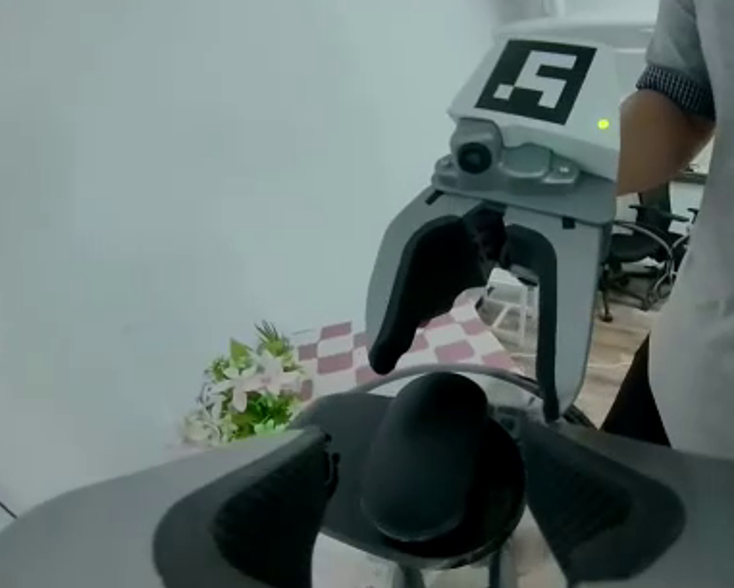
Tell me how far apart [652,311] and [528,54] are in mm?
2349

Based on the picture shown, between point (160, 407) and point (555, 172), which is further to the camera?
point (160, 407)

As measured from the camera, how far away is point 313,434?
105mm

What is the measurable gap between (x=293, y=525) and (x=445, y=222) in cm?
15.3

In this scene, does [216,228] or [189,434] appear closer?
[189,434]

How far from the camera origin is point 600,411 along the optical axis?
104.6cm

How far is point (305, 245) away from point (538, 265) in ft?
2.488

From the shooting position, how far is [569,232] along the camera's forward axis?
0.112m

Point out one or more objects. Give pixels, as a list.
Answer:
- knob [440,452]

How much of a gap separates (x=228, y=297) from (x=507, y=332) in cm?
153.5

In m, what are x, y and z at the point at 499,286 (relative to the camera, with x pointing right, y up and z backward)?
(0.921, 0.052, -1.879)

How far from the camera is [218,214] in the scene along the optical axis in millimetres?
654

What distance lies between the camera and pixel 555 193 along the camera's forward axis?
12.0 centimetres

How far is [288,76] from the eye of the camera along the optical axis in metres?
0.689

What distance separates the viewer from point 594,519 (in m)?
0.051

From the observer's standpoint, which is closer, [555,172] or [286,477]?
[286,477]

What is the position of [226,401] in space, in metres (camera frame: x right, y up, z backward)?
(-0.195, -0.146, -0.379)

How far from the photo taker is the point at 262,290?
30.17 inches
